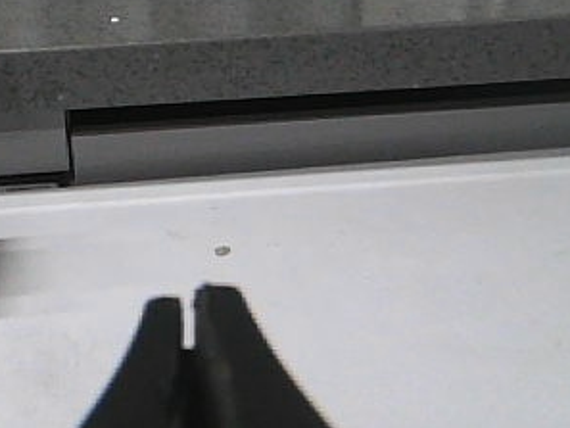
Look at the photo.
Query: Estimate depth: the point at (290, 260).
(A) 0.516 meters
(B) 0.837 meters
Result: A
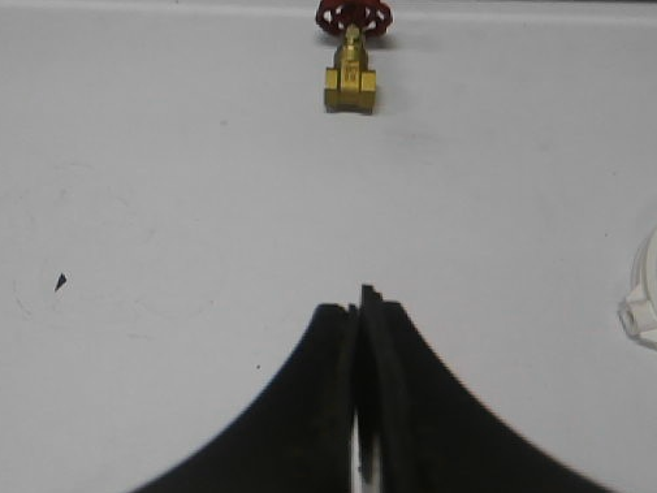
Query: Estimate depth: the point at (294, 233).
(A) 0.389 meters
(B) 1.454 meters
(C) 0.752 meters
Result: A
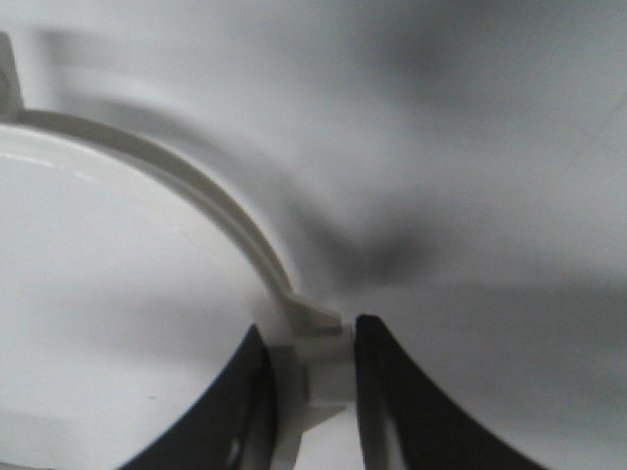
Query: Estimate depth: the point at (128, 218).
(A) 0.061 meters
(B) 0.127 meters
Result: B
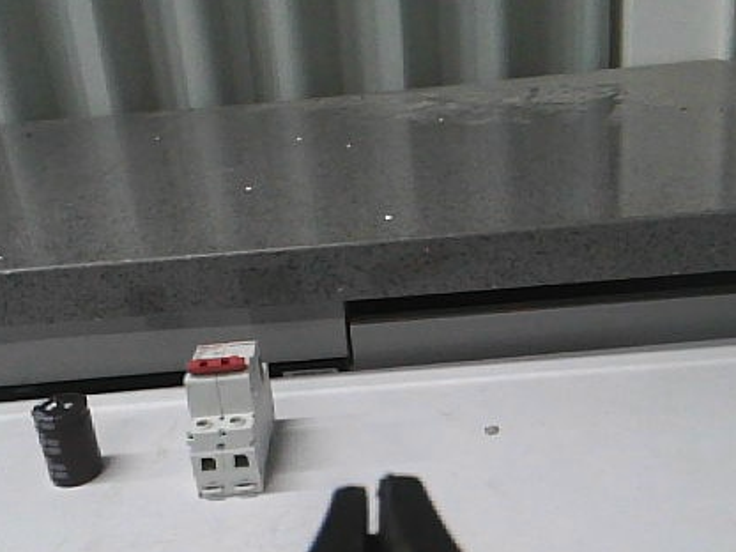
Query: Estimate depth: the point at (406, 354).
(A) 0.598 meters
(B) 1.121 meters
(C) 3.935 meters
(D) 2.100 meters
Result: A
